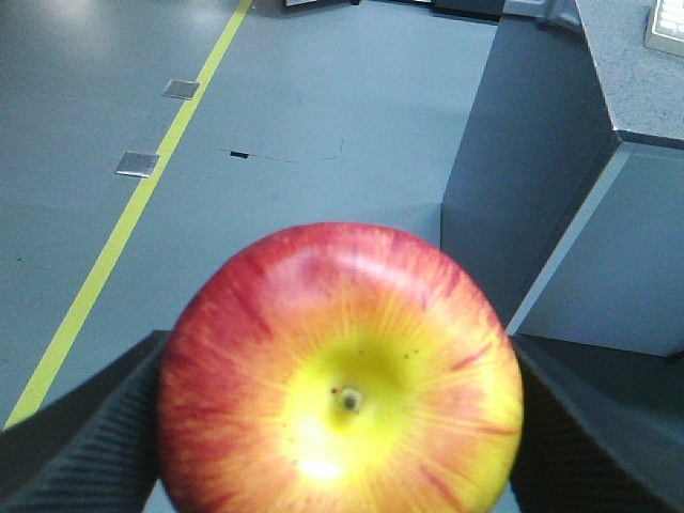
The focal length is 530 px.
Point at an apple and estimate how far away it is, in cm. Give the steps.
Position in the image: (340, 373)
Edge pixels: (161, 367), (517, 367)
Size in pixels = 517 - 161 = 356 px
Real size ≈ 6.9 cm
Depth = focal length * real size / size in pixels = 530 * 6.9 / 356 = 10.3 cm
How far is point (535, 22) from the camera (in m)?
0.97
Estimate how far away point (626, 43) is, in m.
0.73
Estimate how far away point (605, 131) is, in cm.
64.0
